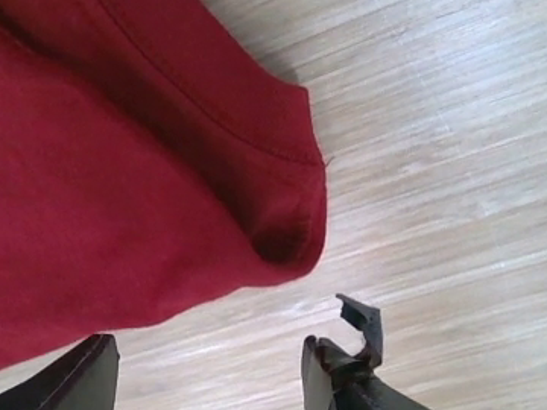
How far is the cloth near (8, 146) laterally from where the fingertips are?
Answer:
Left by 5.7 cm
